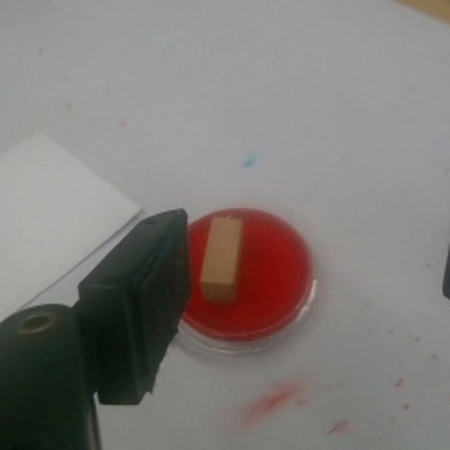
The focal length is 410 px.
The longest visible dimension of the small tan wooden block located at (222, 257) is 0.040 meters.
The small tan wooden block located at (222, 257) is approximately 0.016 meters in width.
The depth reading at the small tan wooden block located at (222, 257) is 0.185 meters.
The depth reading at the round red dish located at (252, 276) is 0.206 meters.
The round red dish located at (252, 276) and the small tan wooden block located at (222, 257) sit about 0.027 meters from each other.
